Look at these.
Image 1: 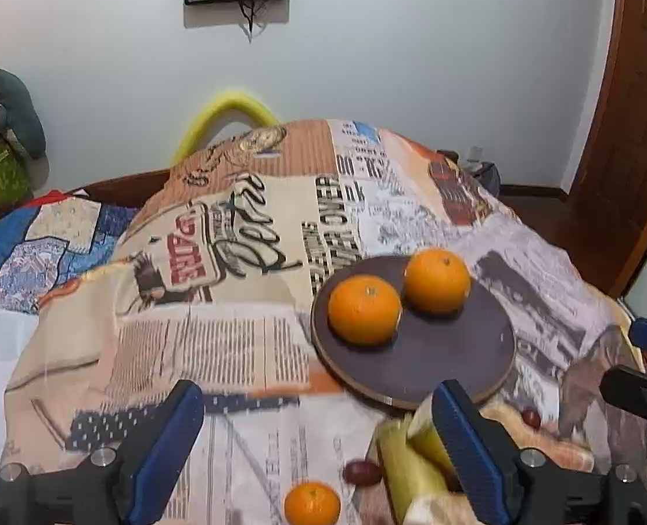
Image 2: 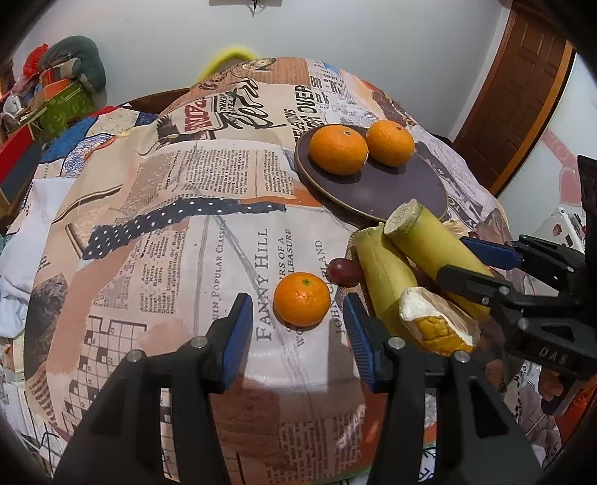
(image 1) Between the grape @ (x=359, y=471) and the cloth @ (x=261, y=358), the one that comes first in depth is the grape.
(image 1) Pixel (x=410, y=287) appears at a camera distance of 33.4 cm.
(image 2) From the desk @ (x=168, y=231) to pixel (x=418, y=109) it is 219.6 cm.
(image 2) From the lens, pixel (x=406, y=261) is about 15.1 cm away.
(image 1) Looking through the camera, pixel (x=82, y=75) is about 107.8 cm away.
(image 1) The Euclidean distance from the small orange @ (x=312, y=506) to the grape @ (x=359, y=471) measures 4.6 cm.
